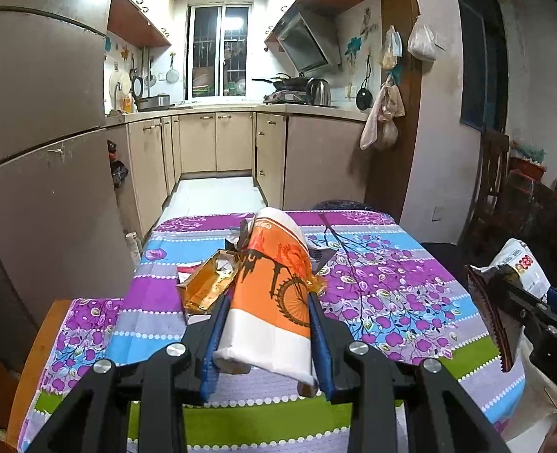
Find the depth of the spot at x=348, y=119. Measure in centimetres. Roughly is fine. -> Approximately 122 cm.
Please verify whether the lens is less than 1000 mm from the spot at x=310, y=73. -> nope
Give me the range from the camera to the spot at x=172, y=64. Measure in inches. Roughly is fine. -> Close to 93 in.
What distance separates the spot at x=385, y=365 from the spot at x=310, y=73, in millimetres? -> Looks like 2524 mm.
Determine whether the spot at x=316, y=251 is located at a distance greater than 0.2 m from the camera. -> yep
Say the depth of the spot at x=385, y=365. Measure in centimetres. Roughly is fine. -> It's about 6 cm away.
